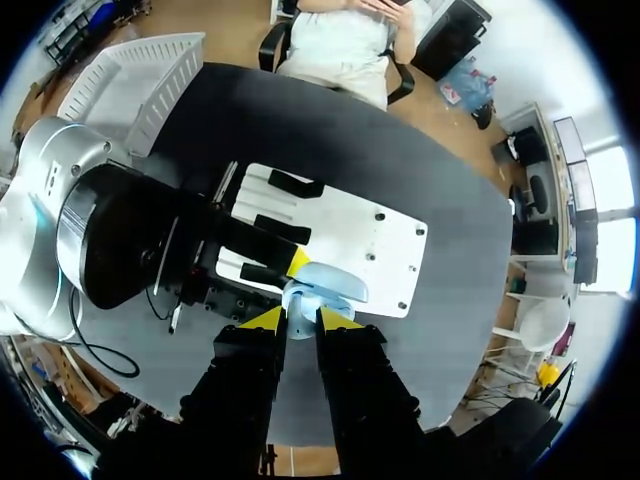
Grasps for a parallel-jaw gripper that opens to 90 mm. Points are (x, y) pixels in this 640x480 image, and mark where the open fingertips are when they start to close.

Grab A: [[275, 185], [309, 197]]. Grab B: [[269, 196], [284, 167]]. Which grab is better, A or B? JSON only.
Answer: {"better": "B", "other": "too_narrow"}

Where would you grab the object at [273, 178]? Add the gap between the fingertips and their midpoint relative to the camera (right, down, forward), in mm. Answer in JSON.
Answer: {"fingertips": [[289, 203], [298, 173]], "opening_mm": 42, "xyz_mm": [-19, -60, 274]}

